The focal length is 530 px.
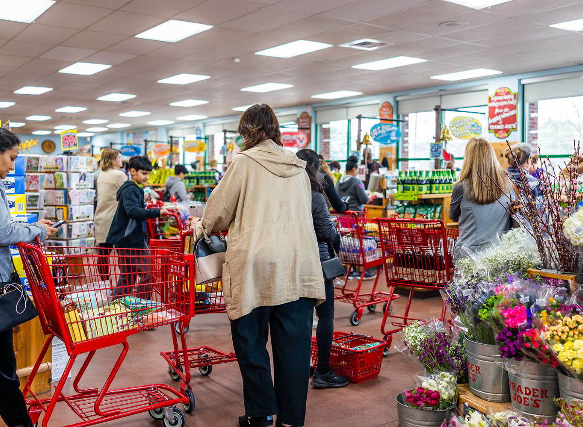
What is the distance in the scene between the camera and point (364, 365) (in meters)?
3.55

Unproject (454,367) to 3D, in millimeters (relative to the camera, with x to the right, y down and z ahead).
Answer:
(736, 697, 2410)

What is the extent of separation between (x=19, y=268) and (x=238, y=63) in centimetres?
618

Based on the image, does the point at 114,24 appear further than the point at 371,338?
Yes

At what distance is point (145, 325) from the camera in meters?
2.66

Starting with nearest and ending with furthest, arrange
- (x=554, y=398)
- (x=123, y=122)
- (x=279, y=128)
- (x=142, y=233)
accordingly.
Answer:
(x=554, y=398)
(x=279, y=128)
(x=142, y=233)
(x=123, y=122)

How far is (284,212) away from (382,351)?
163 centimetres

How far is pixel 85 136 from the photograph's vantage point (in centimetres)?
2477

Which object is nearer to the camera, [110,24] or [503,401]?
[503,401]

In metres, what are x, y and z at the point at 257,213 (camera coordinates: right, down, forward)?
(-0.16, 0.00, 2.50)

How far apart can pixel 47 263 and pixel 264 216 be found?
981 millimetres

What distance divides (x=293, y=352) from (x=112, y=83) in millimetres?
9552

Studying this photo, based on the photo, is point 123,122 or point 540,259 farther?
point 123,122

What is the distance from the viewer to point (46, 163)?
7.38 m

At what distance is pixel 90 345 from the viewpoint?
8.00 ft

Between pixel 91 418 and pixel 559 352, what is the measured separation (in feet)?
8.19

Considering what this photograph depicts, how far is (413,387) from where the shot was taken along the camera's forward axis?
2512 mm

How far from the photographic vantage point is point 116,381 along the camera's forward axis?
360cm

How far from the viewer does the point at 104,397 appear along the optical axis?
3.18 metres

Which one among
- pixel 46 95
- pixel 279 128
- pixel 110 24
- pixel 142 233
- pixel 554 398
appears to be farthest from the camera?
pixel 46 95

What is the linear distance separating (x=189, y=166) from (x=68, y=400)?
18.5 meters

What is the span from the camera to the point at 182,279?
280 cm

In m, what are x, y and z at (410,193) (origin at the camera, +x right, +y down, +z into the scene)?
(1.45, -0.24, 6.49)
